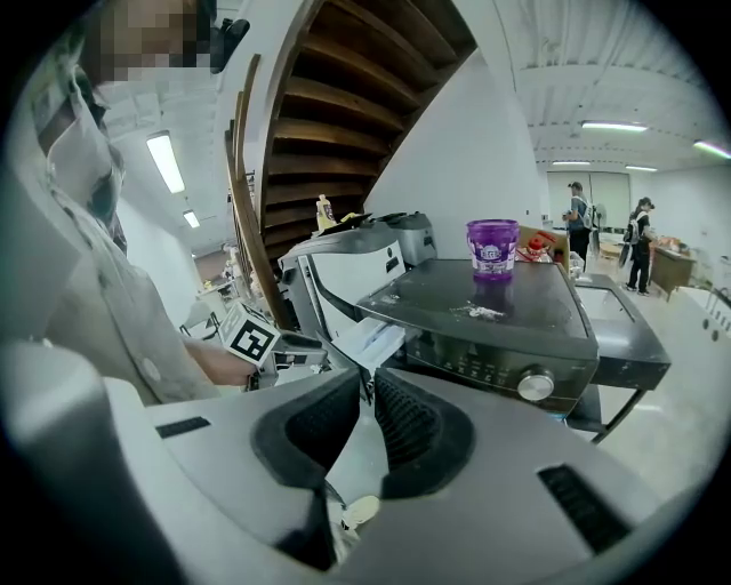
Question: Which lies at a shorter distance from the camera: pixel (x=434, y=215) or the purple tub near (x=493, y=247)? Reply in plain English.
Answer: Weighing pixel (x=434, y=215) against the purple tub near (x=493, y=247) for camera distance, the nearer is the purple tub near (x=493, y=247).

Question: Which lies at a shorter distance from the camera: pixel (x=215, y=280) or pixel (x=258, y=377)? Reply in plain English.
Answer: Weighing pixel (x=215, y=280) against pixel (x=258, y=377) for camera distance, the nearer is pixel (x=258, y=377).

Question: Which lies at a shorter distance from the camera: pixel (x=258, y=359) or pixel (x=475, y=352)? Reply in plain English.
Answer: Weighing pixel (x=258, y=359) against pixel (x=475, y=352) for camera distance, the nearer is pixel (x=258, y=359).

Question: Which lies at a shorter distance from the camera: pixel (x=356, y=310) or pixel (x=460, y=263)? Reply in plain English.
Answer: Weighing pixel (x=356, y=310) against pixel (x=460, y=263) for camera distance, the nearer is pixel (x=356, y=310).

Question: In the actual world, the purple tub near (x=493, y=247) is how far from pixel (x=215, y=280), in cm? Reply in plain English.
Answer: The distance from the purple tub near (x=493, y=247) to pixel (x=215, y=280) is 476.2 centimeters.

